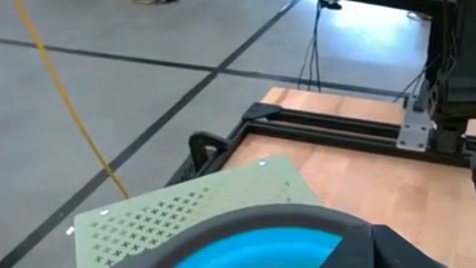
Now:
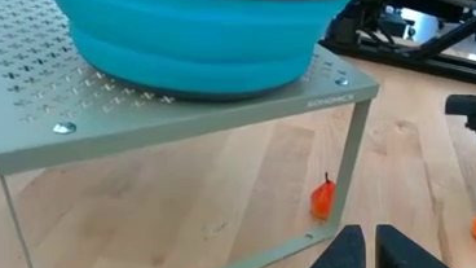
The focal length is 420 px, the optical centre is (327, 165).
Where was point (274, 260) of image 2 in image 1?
out of view
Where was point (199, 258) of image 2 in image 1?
out of view
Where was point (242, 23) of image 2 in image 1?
out of view
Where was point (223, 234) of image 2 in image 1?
out of view
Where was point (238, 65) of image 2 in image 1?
out of view
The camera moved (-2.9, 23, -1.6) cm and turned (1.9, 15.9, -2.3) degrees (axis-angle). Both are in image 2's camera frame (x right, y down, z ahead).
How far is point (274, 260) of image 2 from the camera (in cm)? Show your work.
Match in image 1: out of view, so can't triangulate
Estimated depth ≈ 34.5 cm
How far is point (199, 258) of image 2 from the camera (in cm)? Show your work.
Match in image 1: out of view, so can't triangulate
Estimated depth ≈ 33.4 cm
